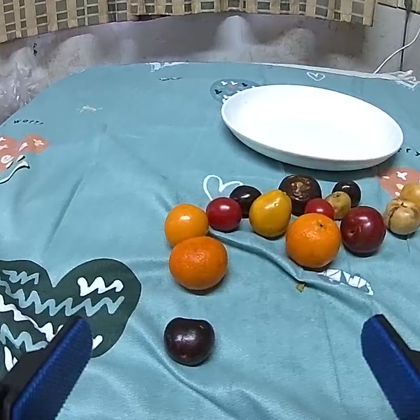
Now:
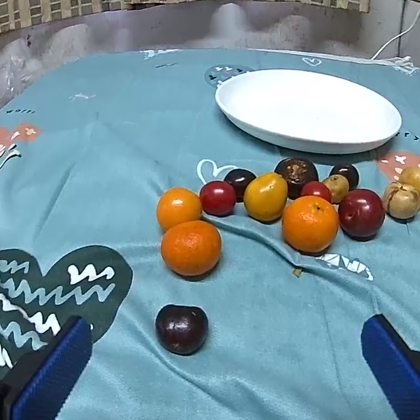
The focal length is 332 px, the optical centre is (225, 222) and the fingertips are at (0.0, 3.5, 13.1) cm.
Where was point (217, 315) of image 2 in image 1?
[223, 328]
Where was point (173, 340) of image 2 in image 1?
[181, 351]
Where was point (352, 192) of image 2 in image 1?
[354, 209]
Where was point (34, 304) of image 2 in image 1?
[45, 315]
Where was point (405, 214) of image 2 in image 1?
[405, 230]
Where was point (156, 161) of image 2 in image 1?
[163, 176]
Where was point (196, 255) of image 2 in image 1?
[203, 270]
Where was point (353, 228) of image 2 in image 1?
[354, 244]
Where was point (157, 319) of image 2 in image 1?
[166, 332]
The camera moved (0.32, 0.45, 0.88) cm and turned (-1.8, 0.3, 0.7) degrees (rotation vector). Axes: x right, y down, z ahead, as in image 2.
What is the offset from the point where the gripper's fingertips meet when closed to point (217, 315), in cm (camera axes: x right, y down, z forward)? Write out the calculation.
Same point in image 1: (223, 328)
Lens distortion: small
Corrected for the turn = (223, 328) rotated by (1.8, -0.3, -0.7) degrees = (223, 317)
Parallax in x = 223 - 217 = 6 px, too small to triangulate
Depth ≈ 21.9 cm
Right of the camera ≈ -0.5 cm
Down from the camera ≈ 6.3 cm
Offset = (right, down, depth) - fingertips = (-0.5, 6.3, 21.9) - (0.0, 3.5, 13.1) = (-0.5, 2.8, 8.8) cm
Is that point where the fingertips would close? no
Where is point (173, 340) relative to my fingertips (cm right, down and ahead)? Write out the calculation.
Same point in image 1: (181, 351)
Lens distortion: small
Corrected for the turn = (181, 351) rotated by (1.8, -0.3, -0.7) degrees = (181, 340)
Parallax in x = 181 - 173 = 8 px, too small to triangulate
Depth ≈ 18.8 cm
Right of the camera ≈ -3.1 cm
Down from the camera ≈ 7.1 cm
Offset = (right, down, depth) - fingertips = (-3.1, 7.1, 18.8) - (0.0, 3.5, 13.1) = (-3.1, 3.6, 5.7) cm
Is that point where the fingertips would close? no
